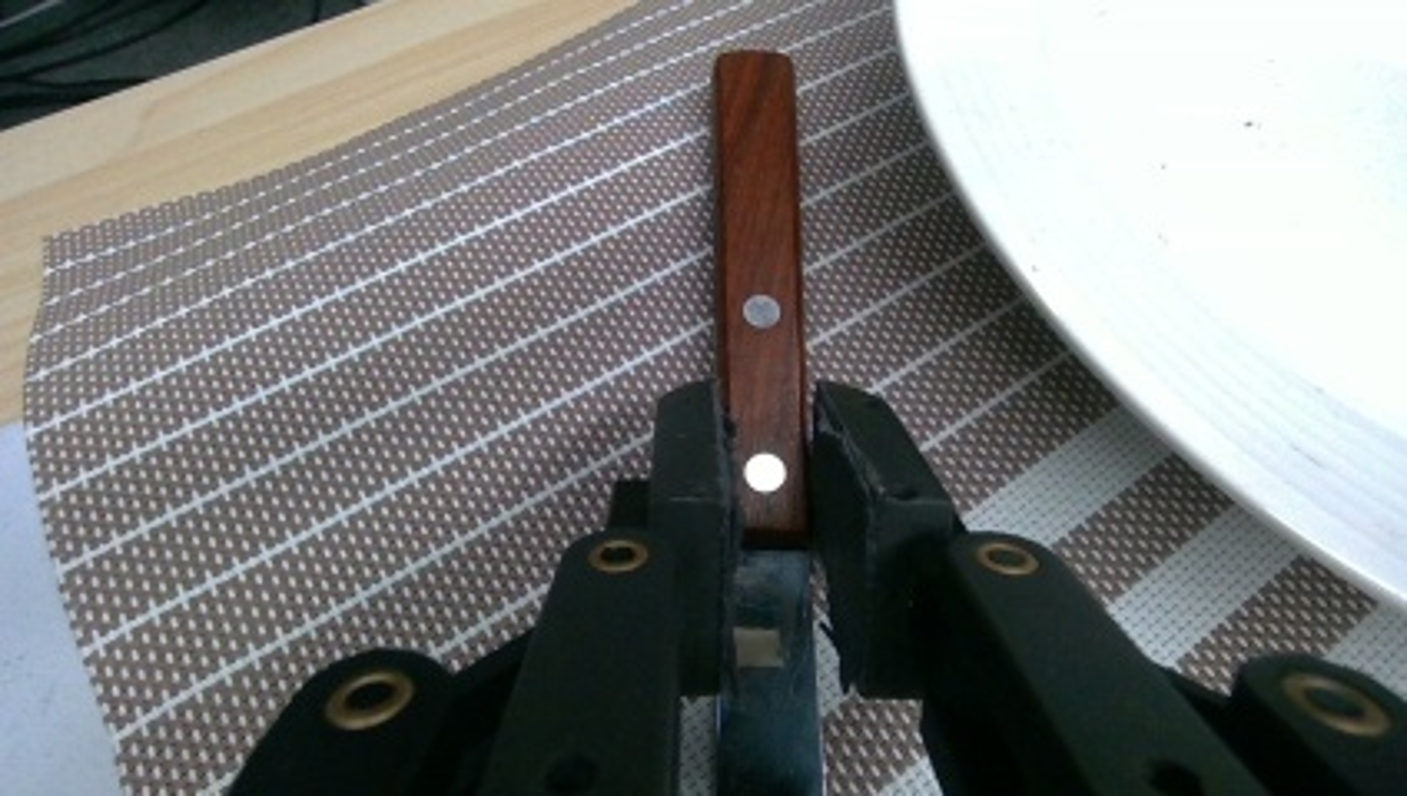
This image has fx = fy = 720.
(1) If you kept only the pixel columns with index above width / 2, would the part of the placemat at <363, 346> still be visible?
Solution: No
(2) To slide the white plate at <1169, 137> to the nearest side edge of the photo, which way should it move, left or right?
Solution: Right
